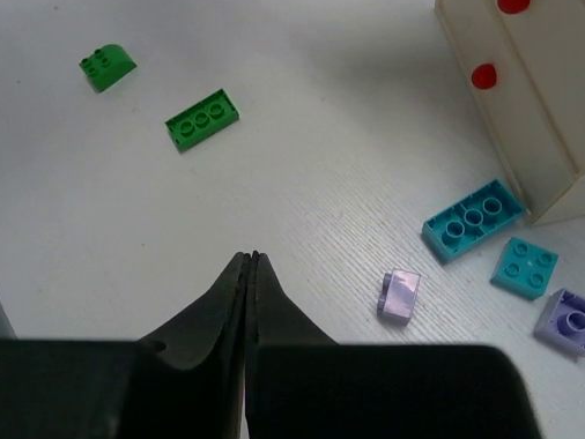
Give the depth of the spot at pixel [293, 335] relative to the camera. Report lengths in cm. 8.2 cm
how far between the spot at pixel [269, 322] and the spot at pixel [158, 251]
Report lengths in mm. 318 mm
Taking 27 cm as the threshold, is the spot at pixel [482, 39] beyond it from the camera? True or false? true
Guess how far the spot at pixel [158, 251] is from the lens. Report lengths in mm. 386 mm
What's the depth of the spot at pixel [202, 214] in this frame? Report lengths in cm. 39.2 cm
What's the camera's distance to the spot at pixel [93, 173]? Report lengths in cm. 42.6 cm
